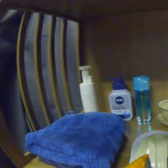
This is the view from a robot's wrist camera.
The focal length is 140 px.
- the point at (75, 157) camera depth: 19.2 centimeters
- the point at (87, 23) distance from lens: 46.3 centimeters
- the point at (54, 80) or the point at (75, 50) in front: the point at (54, 80)
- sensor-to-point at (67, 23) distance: 42.1 centimeters
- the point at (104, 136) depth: 22.8 centimeters
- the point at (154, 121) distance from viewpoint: 33.3 centimeters
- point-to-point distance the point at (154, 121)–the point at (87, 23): 42.7 centimeters
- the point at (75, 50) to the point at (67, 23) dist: 10.9 centimeters
